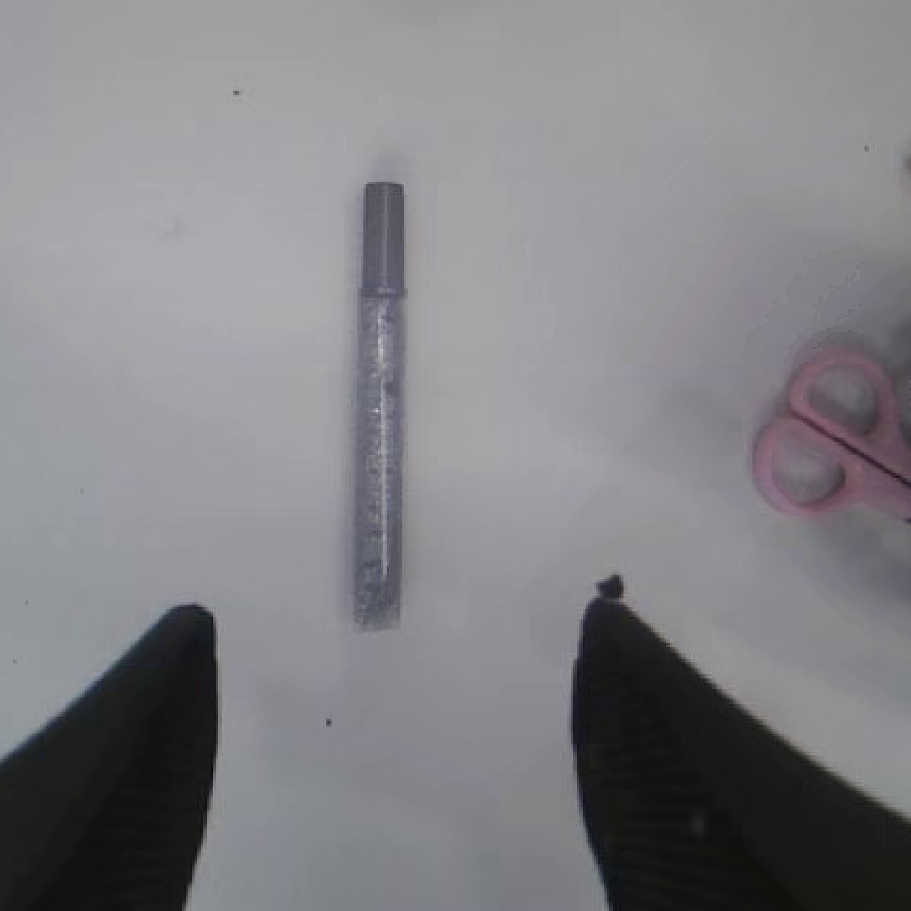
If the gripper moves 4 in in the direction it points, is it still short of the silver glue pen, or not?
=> Yes.
